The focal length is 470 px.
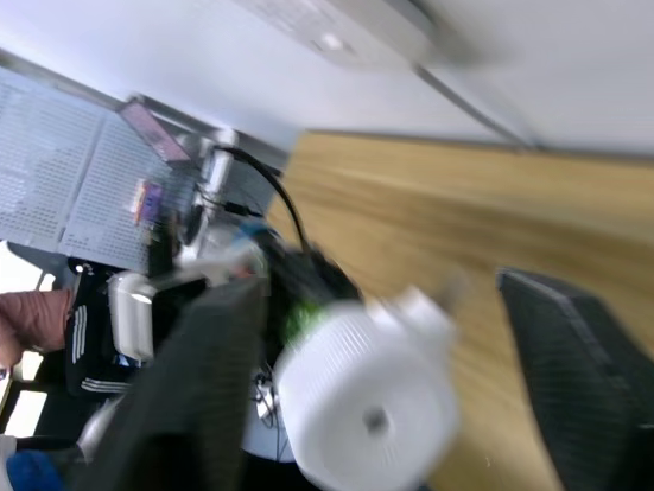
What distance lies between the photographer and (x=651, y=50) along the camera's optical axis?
228mm

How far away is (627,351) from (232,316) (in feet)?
0.207

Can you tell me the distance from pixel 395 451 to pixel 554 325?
74 mm

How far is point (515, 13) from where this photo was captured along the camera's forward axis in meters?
0.244

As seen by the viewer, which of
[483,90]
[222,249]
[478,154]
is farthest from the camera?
[478,154]

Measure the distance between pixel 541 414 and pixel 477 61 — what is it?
28.0 cm

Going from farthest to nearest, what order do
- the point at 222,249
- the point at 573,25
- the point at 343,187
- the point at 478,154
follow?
the point at 343,187 > the point at 478,154 > the point at 222,249 > the point at 573,25

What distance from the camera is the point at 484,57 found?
30.1cm

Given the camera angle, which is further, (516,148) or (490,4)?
(516,148)

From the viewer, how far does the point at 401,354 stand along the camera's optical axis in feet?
0.419

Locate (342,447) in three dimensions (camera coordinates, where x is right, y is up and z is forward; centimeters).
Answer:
(0.4, -5.6, 12.8)

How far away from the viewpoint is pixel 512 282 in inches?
3.87

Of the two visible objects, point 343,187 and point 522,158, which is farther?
point 343,187

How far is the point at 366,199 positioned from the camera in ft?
1.833

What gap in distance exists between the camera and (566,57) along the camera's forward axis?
0.866 ft

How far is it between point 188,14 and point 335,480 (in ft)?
1.558

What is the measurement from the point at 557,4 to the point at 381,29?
0.301 feet

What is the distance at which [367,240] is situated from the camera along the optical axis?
534 millimetres

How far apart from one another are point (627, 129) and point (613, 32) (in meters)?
0.110

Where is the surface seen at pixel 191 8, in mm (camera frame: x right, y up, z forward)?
(-132, 231, 448)

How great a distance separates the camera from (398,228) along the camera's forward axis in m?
0.496

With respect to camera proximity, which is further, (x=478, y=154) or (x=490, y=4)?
(x=478, y=154)

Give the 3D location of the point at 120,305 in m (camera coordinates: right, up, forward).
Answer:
(-0.101, -0.030, 0.229)
